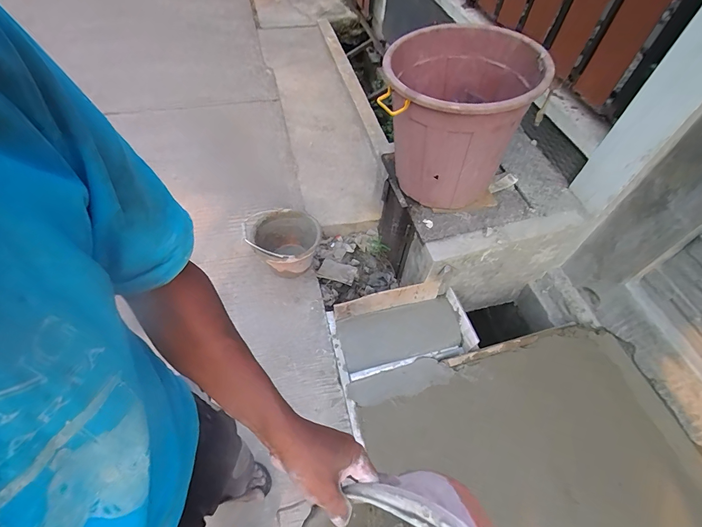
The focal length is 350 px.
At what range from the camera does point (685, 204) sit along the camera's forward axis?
102.6 cm

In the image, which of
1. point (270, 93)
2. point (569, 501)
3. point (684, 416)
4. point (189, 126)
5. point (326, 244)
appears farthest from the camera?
point (270, 93)

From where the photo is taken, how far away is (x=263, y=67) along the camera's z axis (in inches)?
91.03

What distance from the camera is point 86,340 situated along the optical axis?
20.5 cm

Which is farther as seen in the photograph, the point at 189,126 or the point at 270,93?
the point at 270,93

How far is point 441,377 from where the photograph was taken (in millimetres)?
1208

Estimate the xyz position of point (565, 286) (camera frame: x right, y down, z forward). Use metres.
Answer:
(0.860, 0.094, 1.402)

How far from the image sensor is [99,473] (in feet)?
0.805

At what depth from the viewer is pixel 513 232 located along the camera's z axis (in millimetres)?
1216

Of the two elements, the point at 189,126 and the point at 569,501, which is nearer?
the point at 569,501

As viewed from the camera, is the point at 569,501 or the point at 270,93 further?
the point at 270,93

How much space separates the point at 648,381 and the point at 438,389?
0.696 m

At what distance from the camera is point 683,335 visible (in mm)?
1092

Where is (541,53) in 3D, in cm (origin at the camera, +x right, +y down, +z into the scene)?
(57.0, -62.8, 104.5)

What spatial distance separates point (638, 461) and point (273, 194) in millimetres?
1663

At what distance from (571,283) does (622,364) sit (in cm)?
33.7

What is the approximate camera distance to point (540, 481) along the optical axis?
0.981 m

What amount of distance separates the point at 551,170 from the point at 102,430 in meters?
1.536

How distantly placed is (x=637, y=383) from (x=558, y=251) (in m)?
0.504

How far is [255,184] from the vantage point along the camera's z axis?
69.27 inches

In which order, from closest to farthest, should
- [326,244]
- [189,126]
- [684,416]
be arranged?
1. [684,416]
2. [326,244]
3. [189,126]

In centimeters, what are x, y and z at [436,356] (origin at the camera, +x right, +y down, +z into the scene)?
(30.7, 33.4, 125.8)

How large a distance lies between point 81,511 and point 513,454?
1.115 metres
